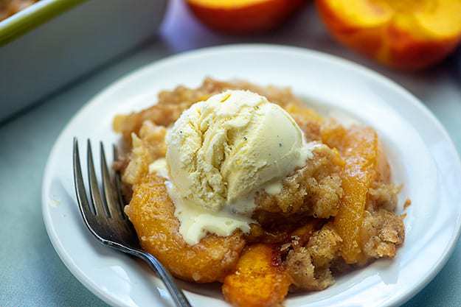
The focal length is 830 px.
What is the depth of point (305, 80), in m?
0.395
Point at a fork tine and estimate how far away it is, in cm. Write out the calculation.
Position in the image: (80, 184)
Edge pixels: (74, 138), (85, 218)
Size in pixels = √((85 - 74)² + (218 - 138)²) = 81 px
Actual size ≈ 3.2 cm
Distance from the camera = focal length · actual size / size in pixels = 830 · 3.2 / 81 = 32.8 cm
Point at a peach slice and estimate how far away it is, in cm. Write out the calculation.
Position in the image: (355, 187)
Edge pixels: (349, 262), (359, 128)
Size in pixels = √((359 - 349)² + (262 - 128)²) = 134 px
Actual size ≈ 5.3 cm
Distance from the camera = focal length · actual size / size in pixels = 830 · 5.3 / 134 = 32.8 cm
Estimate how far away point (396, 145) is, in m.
0.358
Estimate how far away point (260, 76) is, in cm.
40.1
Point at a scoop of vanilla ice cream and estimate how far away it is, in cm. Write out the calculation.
Position in the image: (232, 149)
Edge pixels: (169, 171), (297, 126)
Size in pixels = √((297 - 169)² + (171 - 126)²) = 136 px
Actual size ≈ 5.3 cm
Distance from the camera = focal length · actual size / size in pixels = 830 · 5.3 / 136 = 32.3 cm
